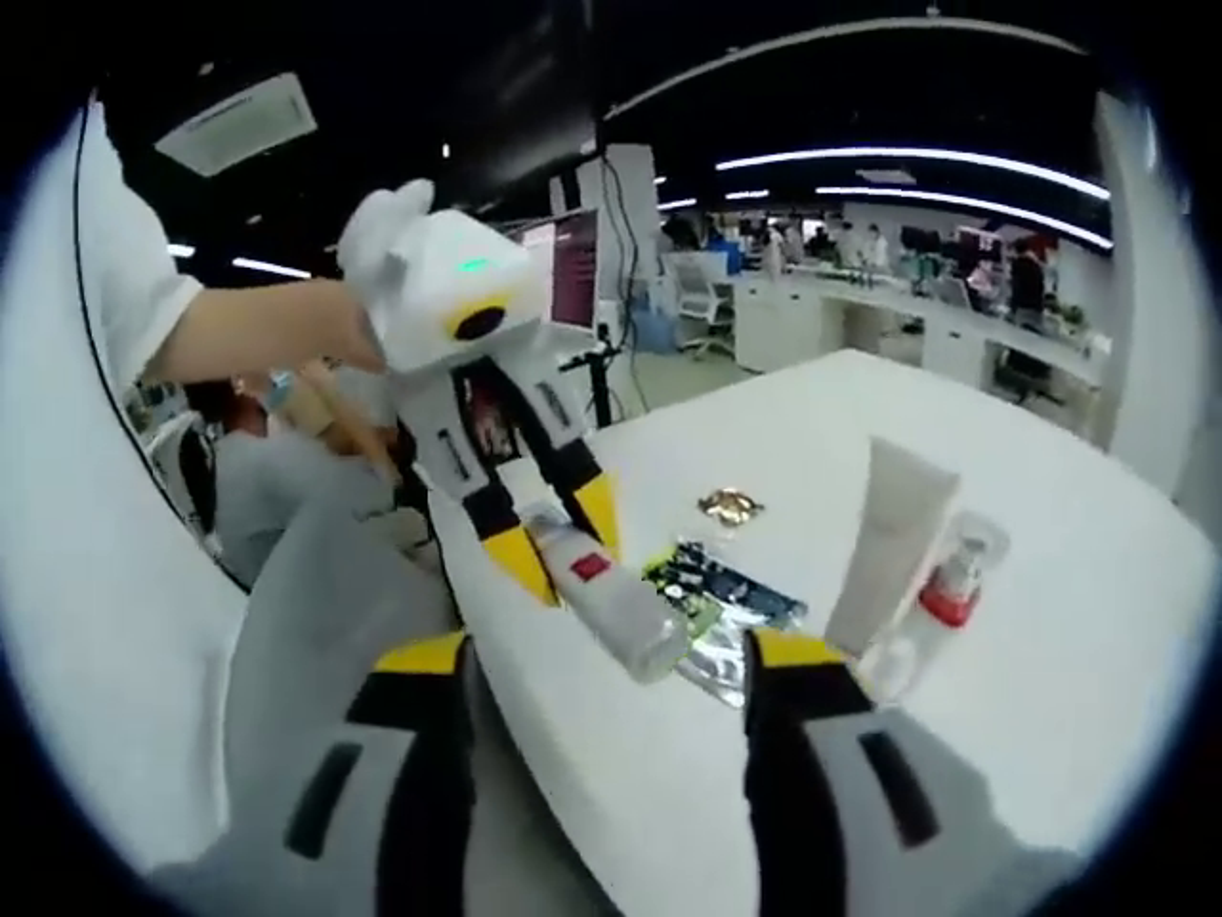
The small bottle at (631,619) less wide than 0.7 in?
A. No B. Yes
A
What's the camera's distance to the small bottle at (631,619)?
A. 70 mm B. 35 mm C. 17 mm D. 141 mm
D
